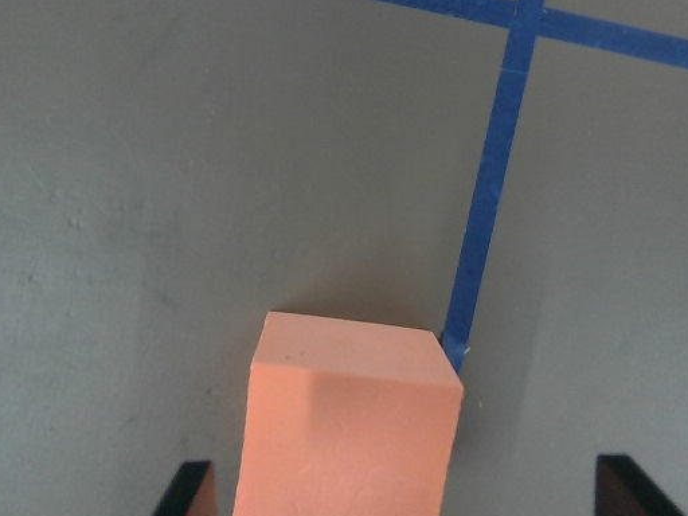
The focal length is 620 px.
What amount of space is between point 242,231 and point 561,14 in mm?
135

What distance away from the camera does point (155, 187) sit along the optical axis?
0.728ft

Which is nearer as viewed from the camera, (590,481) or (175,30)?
(175,30)

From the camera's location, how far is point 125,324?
9.05 inches

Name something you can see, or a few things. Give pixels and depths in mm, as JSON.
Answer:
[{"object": "orange block", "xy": [346, 441], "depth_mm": 176}]

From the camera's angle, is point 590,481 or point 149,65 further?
point 590,481

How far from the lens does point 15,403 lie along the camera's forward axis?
234 mm

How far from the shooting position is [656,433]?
239mm

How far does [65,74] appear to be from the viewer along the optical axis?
0.215 meters

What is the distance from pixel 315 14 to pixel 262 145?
0.048 meters

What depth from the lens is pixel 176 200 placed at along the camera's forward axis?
223 mm

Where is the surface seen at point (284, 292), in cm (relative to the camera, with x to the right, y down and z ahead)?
(-2.2, 1.2, 22.8)

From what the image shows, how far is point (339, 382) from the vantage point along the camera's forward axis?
0.571ft

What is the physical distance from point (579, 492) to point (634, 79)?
15.7 cm

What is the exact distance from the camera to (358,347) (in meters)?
0.198

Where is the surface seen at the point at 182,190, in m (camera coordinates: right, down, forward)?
(-0.057, -0.024, 0.222)

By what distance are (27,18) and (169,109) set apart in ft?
0.184
